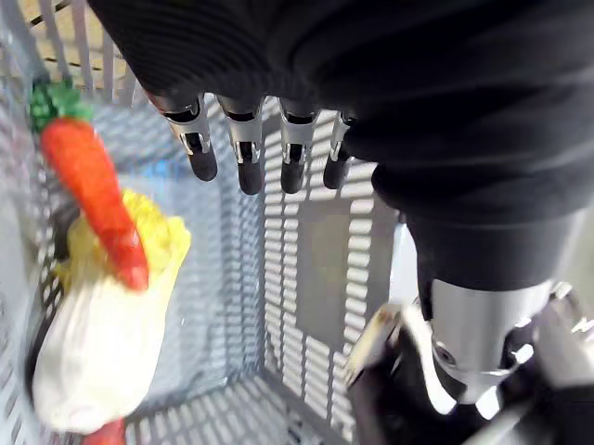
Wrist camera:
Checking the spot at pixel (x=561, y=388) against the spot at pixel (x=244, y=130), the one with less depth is the spot at pixel (x=561, y=388).
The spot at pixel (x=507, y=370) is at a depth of 0.09 metres.
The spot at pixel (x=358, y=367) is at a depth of 0.13 metres.
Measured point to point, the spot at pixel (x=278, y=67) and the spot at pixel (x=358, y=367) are 0.12 metres apart.
